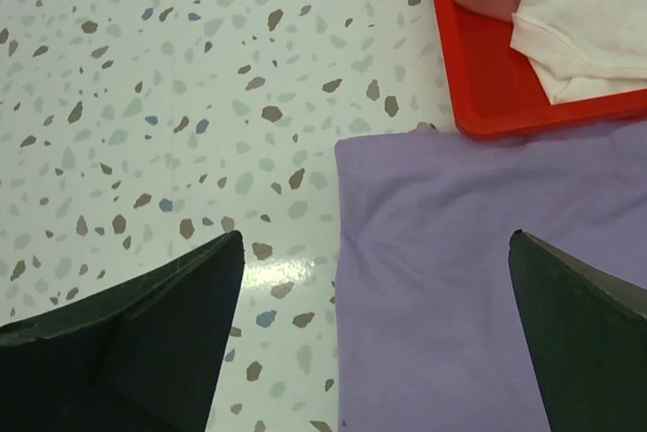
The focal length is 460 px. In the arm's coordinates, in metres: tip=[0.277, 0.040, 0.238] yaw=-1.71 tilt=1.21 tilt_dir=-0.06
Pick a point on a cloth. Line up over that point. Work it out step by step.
Cloth: at (438, 381)
Going straight down, the gripper lands at: (429, 296)
Gap right in the picture ≈ 0.004 m
Gap up in the picture ≈ -0.055 m
Picture right, in the arm's axes = (cos(yaw), sin(yaw)) = (cos(-1.71), sin(-1.71)) = (-0.139, -0.990)
Picture up, in the arm's axes = (-sin(yaw), cos(yaw)) = (0.990, -0.139)
Move = gap right × picture right + gap up × picture up = 0.004 × (-0.139, -0.990) + (-0.055) × (0.990, -0.139) = (-0.055, 0.004) m
Target = tip + move = (0.277, 0.040) + (-0.055, 0.004) = (0.222, 0.044) m
Distance to move = √((-0.055)² + 0.004²) = 0.055 m
Lined up before the move (within 0.02 m)? 0.055 ≥ 0.02, so no
